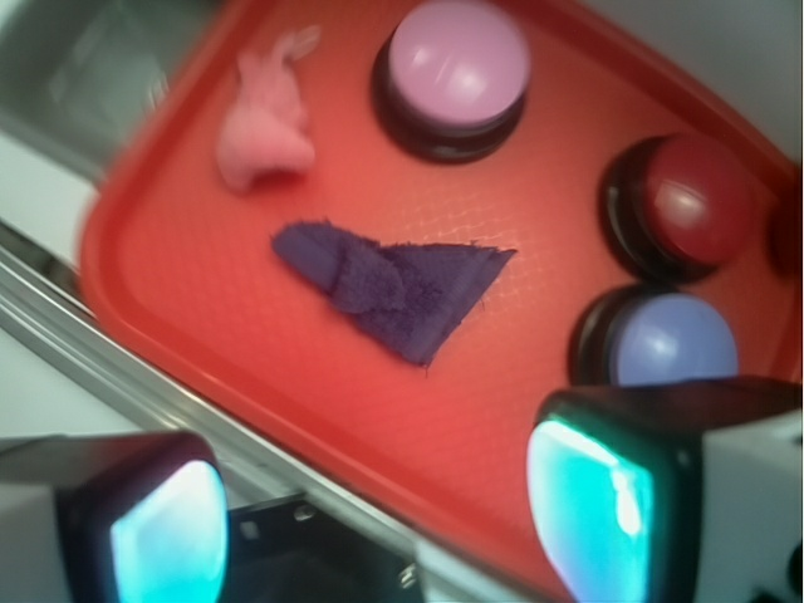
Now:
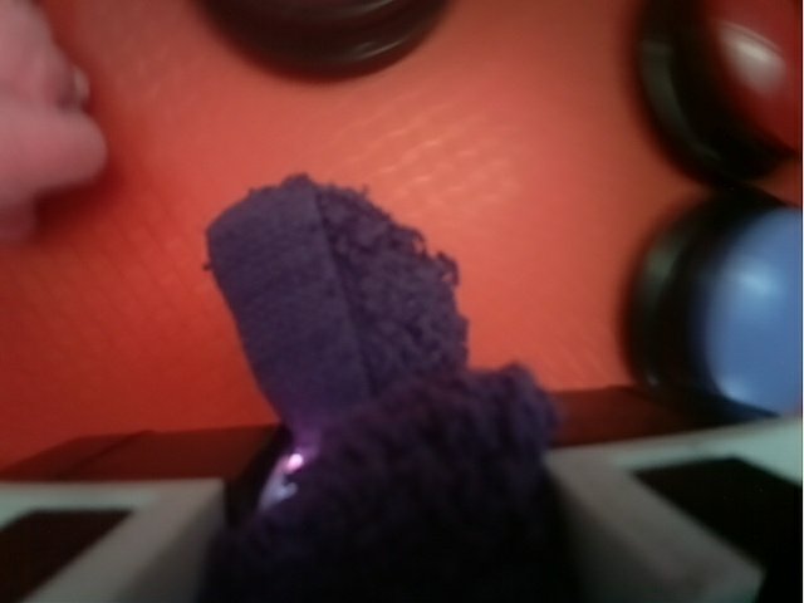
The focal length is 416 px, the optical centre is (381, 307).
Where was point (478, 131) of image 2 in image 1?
[504, 210]
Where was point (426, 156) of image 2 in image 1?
[472, 215]
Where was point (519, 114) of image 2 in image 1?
[530, 208]
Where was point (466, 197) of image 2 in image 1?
[489, 244]
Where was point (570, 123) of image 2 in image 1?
[559, 221]
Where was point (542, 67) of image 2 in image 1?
[549, 186]
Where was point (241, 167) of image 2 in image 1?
[370, 192]
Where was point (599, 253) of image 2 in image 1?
[561, 299]
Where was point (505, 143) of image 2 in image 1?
[518, 221]
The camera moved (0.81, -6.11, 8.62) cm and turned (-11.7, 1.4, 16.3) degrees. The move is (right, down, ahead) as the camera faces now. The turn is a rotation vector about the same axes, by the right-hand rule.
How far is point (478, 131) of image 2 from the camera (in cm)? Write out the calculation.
In image 1: (504, 210)
Lens distortion: small
Without the rotation = (504, 210) rotated by (11.7, -1.4, -16.3) degrees = (456, 84)
Parallax in y = 84 − 131 = -47 px
Pixels from centre = 84 − 307 = -223 px
Depth = (focal length × move down − pixels from centre × move ahead) ÷ parallax = (416 × (-6.11) − (-223) × 8.62) ÷ (-47) = (-2541.76 − (-1922.26)) ÷ (-47) = -619.5 ÷ (-47) = 13.2 cm
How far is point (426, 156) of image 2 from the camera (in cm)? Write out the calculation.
In image 1: (472, 215)
Lens distortion: small
Without the rotation = (472, 215) rotated by (11.7, -1.4, -16.3) degrees = (424, 99)
Parallax in y = 99 − 156 = -57 px
Pixels from centre = 99 − 307 = -208 px
Depth = (focal length × move down − pixels from centre × move ahead) ÷ parallax = (416 × (-6.11) − (-208) × 8.62) ÷ (-57) = (-2541.76 − (-1792.96)) ÷ (-57) = -748.8 ÷ (-57) = 13.1 cm
